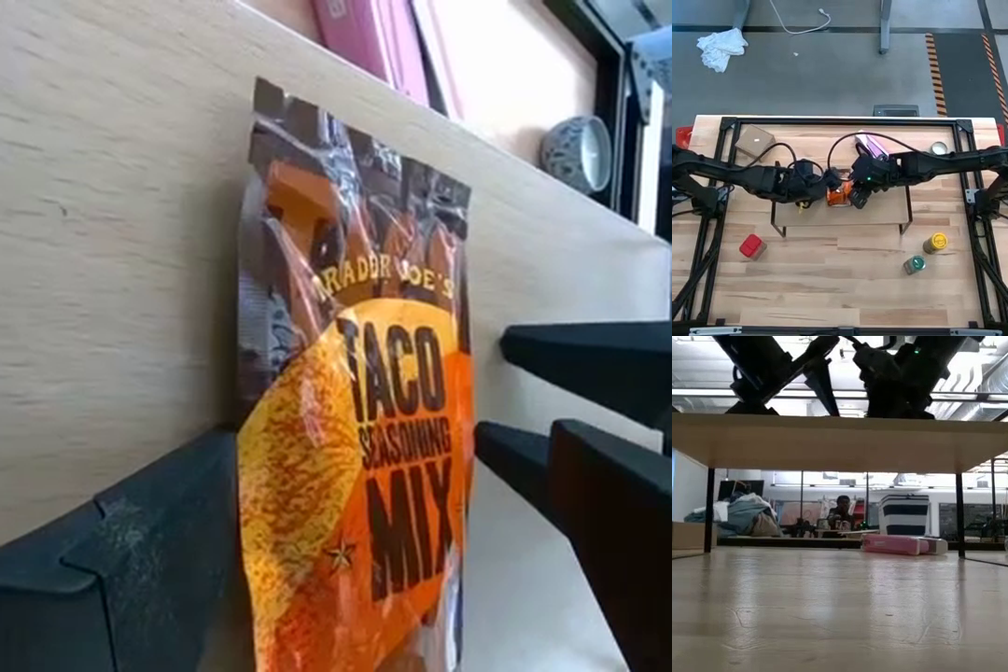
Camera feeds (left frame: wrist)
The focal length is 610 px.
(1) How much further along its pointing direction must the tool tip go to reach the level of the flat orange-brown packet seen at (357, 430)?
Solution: 0.6 centimeters
